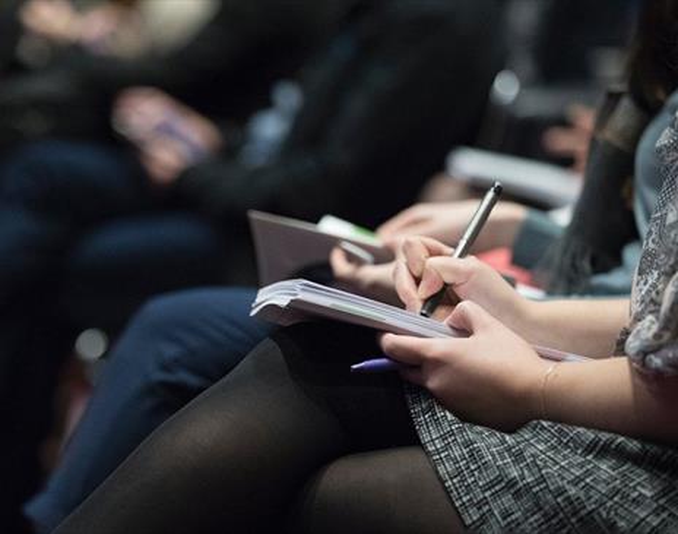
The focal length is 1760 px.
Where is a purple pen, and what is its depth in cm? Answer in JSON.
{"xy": [376, 366], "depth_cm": 153.0}
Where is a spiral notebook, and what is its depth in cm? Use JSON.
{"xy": [355, 312], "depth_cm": 149.9}
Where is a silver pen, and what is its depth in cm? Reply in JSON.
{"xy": [466, 242], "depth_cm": 163.0}
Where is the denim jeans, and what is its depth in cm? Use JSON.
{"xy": [148, 385], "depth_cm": 171.7}
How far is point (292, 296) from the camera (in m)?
1.50
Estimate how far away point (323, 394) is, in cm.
152.5
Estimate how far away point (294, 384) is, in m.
1.53
